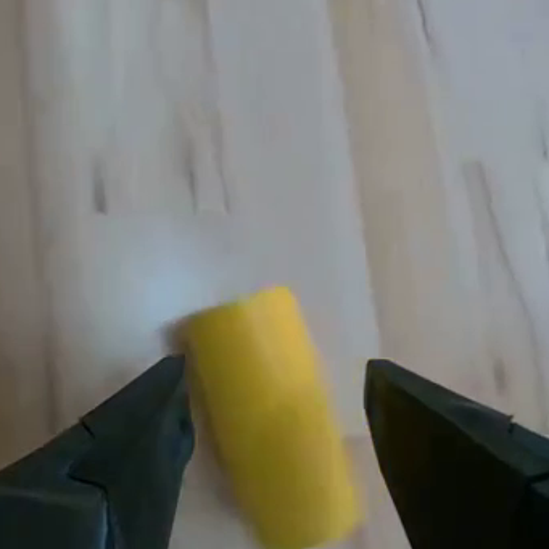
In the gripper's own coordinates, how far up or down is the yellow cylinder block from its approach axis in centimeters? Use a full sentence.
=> To bring the jaws onto the yellow cylinder block vertically in the wrist view, the gripper should travel 2 cm down.
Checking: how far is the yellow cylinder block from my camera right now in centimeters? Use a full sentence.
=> The scene depth at the yellow cylinder block is 13 cm.
